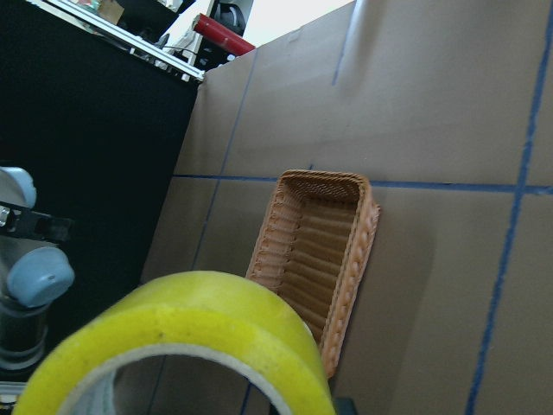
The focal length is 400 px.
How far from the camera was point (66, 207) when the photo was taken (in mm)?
1304

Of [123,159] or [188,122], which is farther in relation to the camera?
[188,122]

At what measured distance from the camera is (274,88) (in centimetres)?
101.7

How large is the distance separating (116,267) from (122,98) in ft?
1.911

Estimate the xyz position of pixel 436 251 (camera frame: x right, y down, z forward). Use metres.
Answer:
(0.208, 0.059, 0.521)

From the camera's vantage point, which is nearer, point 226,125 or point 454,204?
point 454,204

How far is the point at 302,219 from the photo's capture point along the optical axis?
0.755 m

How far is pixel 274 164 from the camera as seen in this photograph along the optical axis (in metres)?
0.911

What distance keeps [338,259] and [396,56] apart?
0.363 m

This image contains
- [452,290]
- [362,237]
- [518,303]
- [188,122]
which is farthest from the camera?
[188,122]

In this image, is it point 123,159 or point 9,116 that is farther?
point 123,159

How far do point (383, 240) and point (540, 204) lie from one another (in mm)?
213

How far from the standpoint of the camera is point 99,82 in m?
1.322

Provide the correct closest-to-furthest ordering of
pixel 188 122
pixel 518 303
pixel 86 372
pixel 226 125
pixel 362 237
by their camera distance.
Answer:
pixel 86 372 < pixel 518 303 < pixel 362 237 < pixel 226 125 < pixel 188 122

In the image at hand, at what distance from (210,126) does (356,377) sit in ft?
3.110

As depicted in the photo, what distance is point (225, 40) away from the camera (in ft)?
4.521

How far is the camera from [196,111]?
1.454 meters

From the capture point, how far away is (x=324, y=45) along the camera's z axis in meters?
0.882

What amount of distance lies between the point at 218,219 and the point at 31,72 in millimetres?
761

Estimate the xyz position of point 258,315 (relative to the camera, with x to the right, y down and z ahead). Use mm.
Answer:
(-5, 30, 109)

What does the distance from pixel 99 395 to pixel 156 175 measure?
4.526 feet

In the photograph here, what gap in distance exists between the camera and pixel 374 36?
0.751 metres

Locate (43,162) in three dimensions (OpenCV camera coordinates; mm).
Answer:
(-739, -139, 1260)
